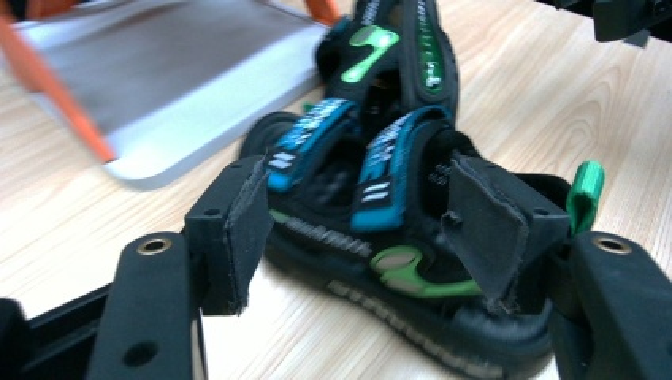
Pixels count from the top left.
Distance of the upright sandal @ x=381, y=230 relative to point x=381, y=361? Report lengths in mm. 73mm.
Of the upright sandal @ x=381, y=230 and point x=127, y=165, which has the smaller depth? The upright sandal @ x=381, y=230.
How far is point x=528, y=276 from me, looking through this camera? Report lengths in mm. 73mm.
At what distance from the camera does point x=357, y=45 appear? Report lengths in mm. 227mm.
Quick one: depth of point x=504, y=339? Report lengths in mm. 138mm.
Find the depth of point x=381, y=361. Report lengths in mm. 163mm.
